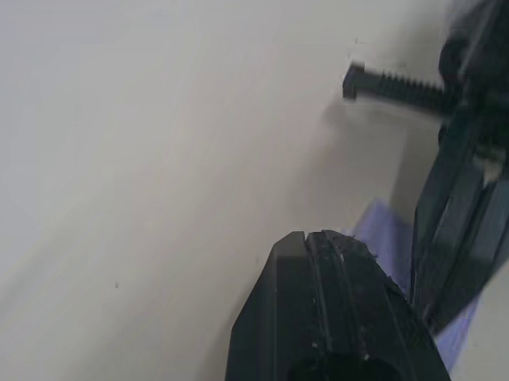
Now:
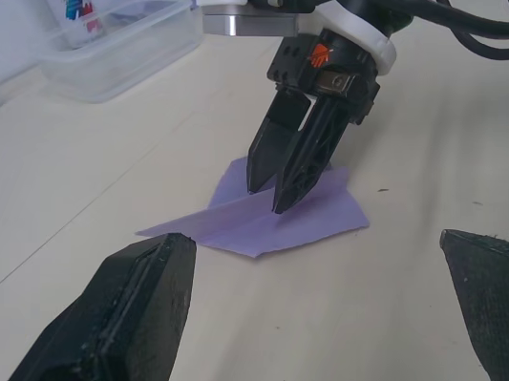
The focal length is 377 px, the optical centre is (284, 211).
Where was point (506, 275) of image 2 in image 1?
on the gripper
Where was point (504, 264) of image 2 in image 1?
on the gripper
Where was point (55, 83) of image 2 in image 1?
out of view
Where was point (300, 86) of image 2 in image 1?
moved
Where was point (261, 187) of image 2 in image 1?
moved
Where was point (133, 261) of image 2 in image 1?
on the gripper
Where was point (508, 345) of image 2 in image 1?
on the gripper
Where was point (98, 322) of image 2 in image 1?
on the gripper
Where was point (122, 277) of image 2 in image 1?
on the gripper
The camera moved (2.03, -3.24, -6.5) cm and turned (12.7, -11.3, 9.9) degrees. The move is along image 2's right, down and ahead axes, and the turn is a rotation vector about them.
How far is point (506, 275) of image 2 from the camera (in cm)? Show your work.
Same point in image 1: it moves with the camera, so can't triangulate
Depth by eye: about 7.3 cm
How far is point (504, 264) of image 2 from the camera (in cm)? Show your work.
Same point in image 1: it moves with the camera, so can't triangulate
Depth by eye: about 7.4 cm
